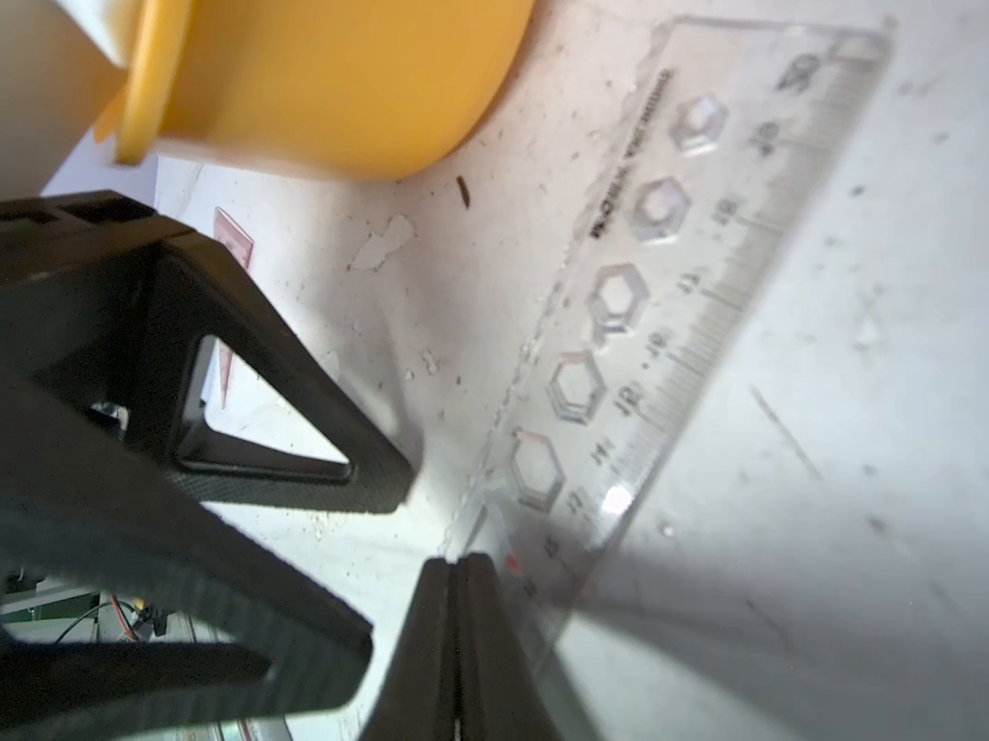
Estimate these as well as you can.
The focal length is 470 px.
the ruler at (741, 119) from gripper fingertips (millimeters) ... 91
